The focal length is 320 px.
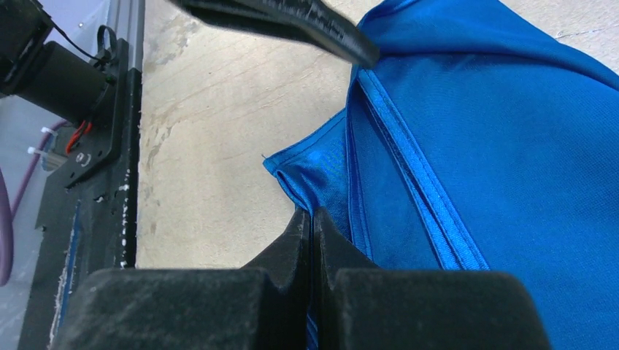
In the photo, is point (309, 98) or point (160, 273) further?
point (309, 98)

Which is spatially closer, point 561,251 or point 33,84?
point 561,251

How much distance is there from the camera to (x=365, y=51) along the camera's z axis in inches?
4.92

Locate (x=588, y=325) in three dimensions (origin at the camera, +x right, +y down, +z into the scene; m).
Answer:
(0.083, 0.044, 0.095)

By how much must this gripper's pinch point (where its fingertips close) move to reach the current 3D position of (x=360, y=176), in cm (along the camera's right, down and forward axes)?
(2.3, -1.7, 0.3)

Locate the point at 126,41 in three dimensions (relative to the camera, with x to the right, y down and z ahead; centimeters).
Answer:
(-24.2, -17.7, 40.1)

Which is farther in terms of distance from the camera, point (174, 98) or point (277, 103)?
point (174, 98)

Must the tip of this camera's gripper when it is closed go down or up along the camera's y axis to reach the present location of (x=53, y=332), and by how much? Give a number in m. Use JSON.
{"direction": "down", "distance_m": 0.092}

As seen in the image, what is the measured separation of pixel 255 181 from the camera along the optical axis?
0.194 metres

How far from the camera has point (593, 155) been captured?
0.108 metres

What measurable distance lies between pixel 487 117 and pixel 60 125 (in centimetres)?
45.0

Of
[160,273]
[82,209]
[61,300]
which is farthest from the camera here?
[82,209]

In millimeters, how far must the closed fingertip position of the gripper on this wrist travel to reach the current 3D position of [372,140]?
46

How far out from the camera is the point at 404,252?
13.0cm

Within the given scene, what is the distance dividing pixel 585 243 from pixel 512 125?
5.0 centimetres

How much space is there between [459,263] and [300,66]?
0.161 meters

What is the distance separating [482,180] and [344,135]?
0.067 meters

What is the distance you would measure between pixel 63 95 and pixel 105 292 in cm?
35.5

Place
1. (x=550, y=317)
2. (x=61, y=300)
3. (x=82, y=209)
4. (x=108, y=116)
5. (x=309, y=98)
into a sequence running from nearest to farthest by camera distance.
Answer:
(x=550, y=317)
(x=309, y=98)
(x=61, y=300)
(x=82, y=209)
(x=108, y=116)

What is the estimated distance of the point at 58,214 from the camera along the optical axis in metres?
0.292

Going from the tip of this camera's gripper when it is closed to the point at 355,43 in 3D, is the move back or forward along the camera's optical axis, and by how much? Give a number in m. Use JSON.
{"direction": "back", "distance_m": 0.032}

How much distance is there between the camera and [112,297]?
32 mm

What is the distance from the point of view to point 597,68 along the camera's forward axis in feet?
0.379

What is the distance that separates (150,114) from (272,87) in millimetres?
147

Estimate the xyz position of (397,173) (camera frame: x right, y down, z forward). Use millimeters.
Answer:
(37, -3, 144)

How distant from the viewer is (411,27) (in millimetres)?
158

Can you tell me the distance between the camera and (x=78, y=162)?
29.2 centimetres
